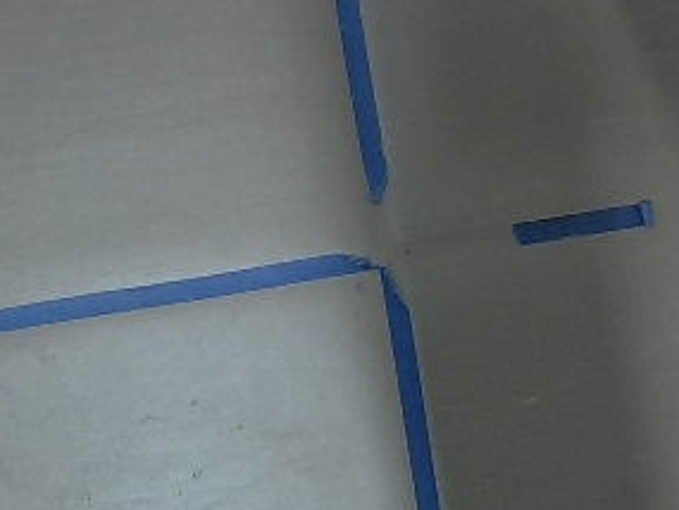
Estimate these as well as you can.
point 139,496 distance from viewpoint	0.502 m
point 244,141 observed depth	0.481 m
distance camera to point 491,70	0.475 m
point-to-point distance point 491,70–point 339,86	0.066 m
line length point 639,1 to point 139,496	0.310 m
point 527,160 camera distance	0.480 m
